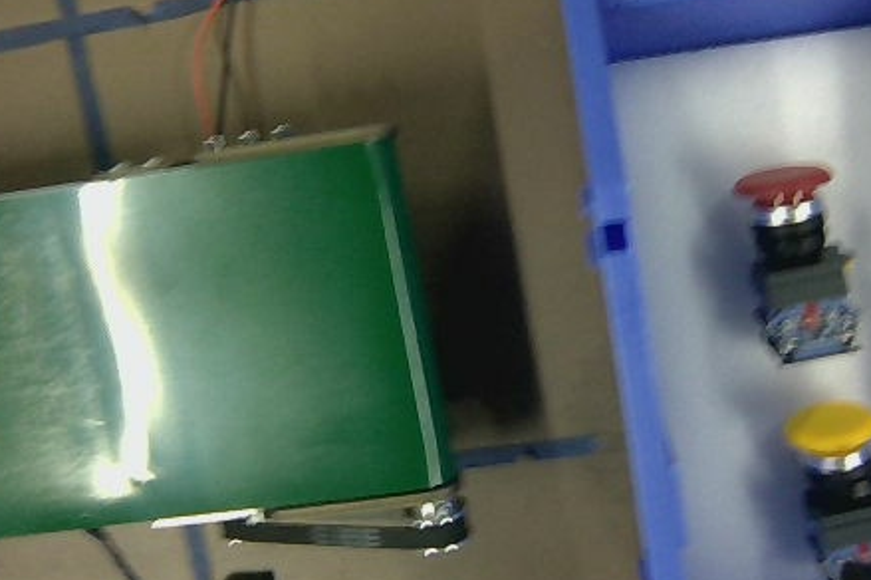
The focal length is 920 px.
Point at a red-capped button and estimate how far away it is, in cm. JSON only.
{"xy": [790, 183], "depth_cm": 36.6}
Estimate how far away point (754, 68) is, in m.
0.389
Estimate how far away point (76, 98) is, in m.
0.448
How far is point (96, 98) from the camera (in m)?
0.447
